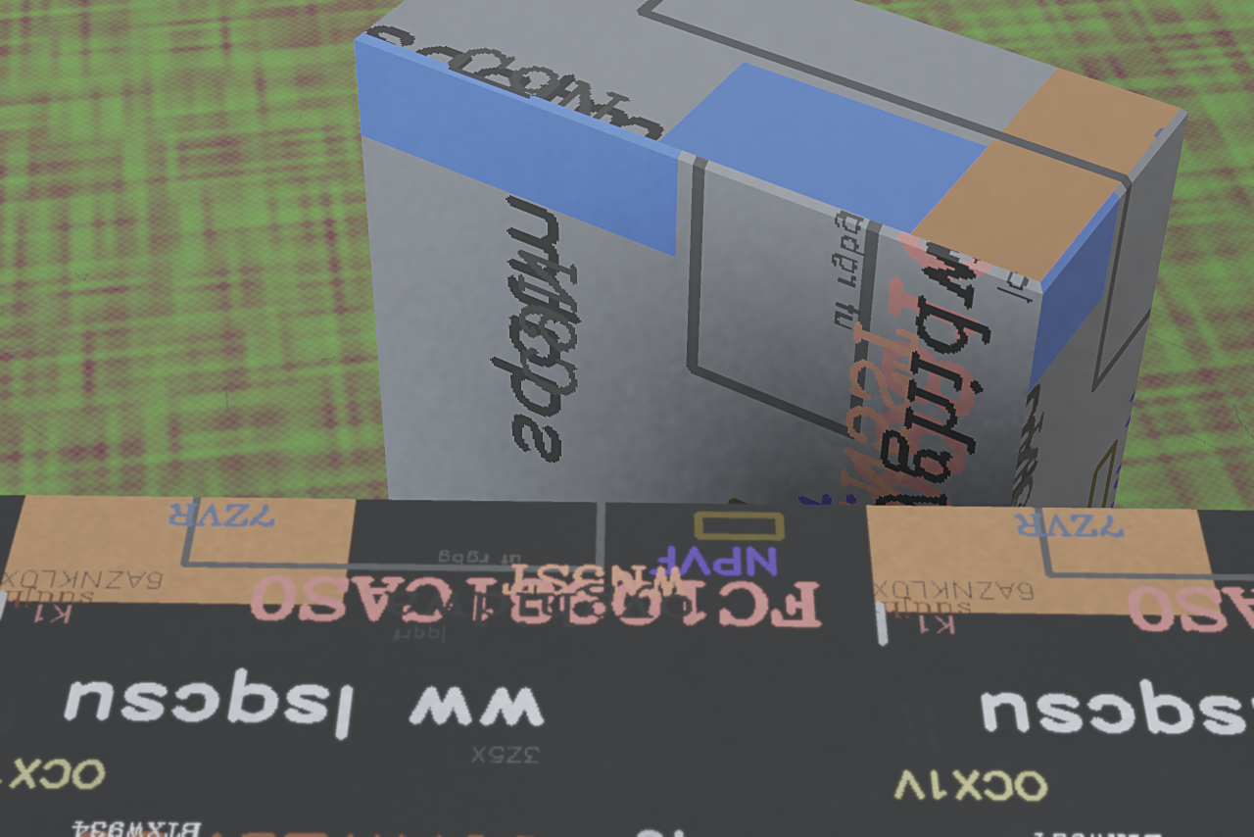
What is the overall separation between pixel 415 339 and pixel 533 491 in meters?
0.026

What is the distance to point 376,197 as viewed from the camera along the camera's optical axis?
0.321 metres

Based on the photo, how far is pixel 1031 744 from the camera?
0.178 metres

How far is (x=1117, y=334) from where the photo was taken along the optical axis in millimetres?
305

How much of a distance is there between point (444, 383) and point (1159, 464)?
223 mm

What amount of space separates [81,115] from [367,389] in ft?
0.414

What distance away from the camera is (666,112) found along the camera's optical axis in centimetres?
29.3

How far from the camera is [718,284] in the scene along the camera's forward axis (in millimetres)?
296

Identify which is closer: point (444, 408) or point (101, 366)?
point (444, 408)

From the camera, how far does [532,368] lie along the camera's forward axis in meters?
0.323

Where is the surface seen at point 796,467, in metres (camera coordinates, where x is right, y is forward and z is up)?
(0.021, 0.307, -0.006)

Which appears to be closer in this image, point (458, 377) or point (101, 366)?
point (458, 377)

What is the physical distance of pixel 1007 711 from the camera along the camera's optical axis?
0.180 metres

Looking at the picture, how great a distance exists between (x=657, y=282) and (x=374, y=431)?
0.225 m

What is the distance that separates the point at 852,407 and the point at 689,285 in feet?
0.080

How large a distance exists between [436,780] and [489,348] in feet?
0.509

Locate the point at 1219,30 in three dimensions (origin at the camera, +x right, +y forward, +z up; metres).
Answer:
(0.150, 0.635, 0.098)

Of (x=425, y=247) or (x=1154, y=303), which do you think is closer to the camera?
(x=425, y=247)

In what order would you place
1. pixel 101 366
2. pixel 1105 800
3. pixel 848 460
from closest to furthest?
1. pixel 1105 800
2. pixel 848 460
3. pixel 101 366

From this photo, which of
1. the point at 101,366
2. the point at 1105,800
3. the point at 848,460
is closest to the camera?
the point at 1105,800

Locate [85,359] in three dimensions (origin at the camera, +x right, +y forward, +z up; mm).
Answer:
(-116, 535, 13)

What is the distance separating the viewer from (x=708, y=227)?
291 millimetres

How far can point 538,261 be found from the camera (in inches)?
12.23
